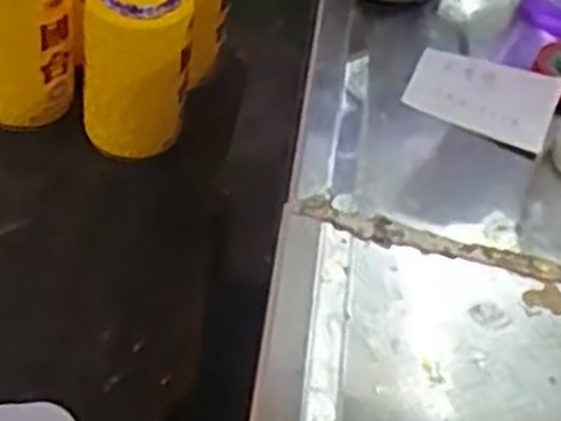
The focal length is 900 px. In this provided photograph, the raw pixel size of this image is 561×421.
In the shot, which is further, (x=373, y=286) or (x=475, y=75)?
(x=475, y=75)

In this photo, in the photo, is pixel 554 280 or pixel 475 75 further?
pixel 475 75

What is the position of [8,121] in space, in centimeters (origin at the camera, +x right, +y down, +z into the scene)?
(-24.0, -7.8, 77.5)

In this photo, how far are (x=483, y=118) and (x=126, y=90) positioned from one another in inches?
10.72

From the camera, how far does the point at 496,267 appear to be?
1.803ft

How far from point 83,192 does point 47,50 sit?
0.121 m

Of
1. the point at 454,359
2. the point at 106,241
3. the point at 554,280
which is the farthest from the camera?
the point at 106,241

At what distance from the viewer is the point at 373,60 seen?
2.384 feet

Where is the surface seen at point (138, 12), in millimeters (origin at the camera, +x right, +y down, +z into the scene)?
(-108, -150, 671)

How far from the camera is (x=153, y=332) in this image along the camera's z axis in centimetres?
65.8

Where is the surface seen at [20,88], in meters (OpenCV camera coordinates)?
(-0.220, -0.103, 0.744)

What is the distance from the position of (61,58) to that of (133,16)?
0.100m

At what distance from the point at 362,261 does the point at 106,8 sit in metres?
0.304

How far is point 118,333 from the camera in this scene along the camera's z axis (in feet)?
2.162

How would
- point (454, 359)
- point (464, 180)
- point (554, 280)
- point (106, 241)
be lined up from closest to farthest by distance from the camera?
point (454, 359)
point (554, 280)
point (464, 180)
point (106, 241)

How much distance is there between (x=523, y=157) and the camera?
625 mm

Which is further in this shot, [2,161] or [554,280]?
[2,161]

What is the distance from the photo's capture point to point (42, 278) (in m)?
0.677

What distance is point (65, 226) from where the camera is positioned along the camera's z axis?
2.340 ft

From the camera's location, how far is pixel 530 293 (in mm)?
542

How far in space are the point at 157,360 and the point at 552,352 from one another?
0.276m

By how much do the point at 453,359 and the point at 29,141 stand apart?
0.443m

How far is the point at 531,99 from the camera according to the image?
640mm
